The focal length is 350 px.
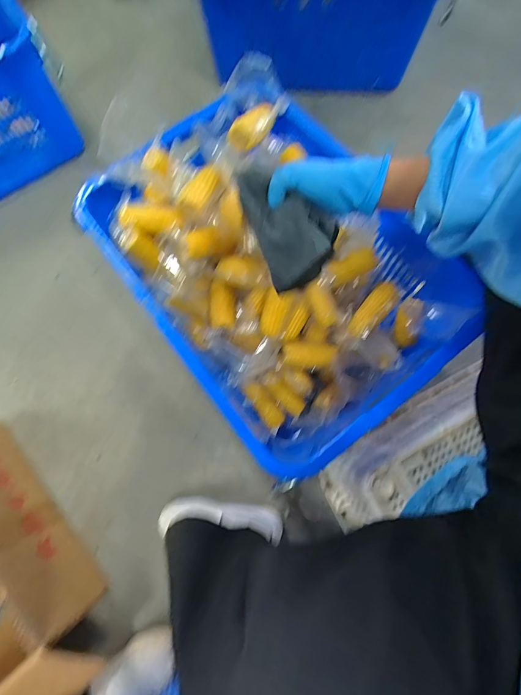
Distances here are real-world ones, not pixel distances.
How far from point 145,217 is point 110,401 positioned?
1.378 ft

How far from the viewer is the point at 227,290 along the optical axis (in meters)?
0.68

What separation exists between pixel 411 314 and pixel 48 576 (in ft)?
2.57

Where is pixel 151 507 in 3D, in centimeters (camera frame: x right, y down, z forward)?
(-23.3, 34.3, 74.1)

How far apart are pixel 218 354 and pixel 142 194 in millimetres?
328

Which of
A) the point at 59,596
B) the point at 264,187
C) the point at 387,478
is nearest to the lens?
the point at 264,187

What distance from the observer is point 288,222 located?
1.340ft

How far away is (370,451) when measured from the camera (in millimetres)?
591

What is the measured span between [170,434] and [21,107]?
869 mm

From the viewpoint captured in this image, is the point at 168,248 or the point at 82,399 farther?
the point at 82,399

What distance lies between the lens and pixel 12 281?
905 millimetres

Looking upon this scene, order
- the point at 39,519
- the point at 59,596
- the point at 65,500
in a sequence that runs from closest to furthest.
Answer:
the point at 59,596
the point at 39,519
the point at 65,500

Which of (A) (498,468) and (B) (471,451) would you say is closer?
(A) (498,468)

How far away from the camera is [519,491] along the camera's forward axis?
1.261ft

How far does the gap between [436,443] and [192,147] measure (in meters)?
0.67

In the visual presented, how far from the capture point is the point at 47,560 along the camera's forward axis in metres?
0.61

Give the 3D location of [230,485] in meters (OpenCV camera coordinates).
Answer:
(-0.064, 0.297, 0.744)

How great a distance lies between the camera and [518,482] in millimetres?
392

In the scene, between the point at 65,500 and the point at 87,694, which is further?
the point at 65,500

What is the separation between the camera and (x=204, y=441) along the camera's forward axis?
2.536 feet

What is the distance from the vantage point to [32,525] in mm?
638

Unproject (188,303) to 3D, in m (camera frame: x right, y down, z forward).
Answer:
(-0.138, -0.083, 0.658)

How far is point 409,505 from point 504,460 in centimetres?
14.9
